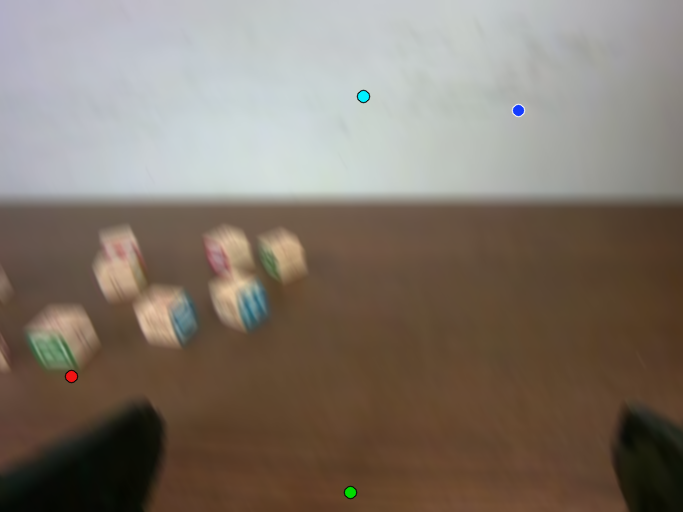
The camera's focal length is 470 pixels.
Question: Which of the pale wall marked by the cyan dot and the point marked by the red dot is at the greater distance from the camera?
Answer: the pale wall marked by the cyan dot

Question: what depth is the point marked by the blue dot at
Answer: 55.5 cm

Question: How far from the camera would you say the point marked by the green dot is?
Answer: 26.8 cm

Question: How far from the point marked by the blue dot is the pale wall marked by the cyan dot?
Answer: 19.0 cm

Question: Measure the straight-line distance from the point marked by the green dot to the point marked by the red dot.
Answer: 23.7 cm

